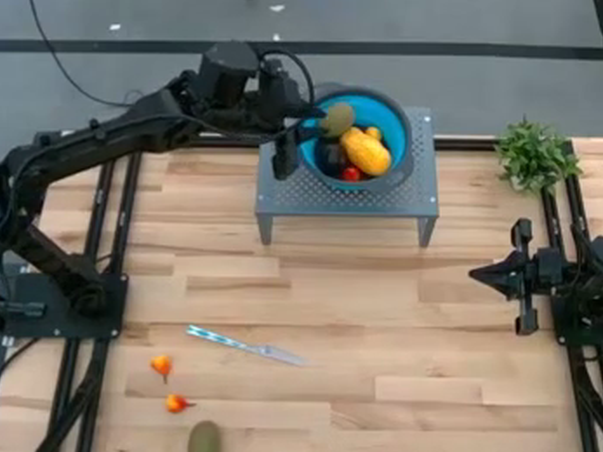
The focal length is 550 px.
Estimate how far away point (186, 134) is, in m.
0.73
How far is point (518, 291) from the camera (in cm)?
84.4
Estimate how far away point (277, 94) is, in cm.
76.2
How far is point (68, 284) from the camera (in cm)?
88.7
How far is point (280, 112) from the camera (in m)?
0.77
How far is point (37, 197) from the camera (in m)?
0.69
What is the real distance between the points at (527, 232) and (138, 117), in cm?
60.0
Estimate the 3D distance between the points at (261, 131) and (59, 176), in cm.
27.6
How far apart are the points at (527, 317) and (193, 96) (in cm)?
57.5
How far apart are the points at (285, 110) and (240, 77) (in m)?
0.08
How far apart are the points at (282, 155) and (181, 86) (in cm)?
16.6
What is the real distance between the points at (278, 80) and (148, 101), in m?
0.18
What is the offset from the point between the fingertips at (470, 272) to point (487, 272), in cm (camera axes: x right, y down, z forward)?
2.8, 0.0, 0.2
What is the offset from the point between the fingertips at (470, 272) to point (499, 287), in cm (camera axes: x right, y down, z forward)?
4.8, 2.5, 0.4
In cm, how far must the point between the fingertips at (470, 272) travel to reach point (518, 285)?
7.7
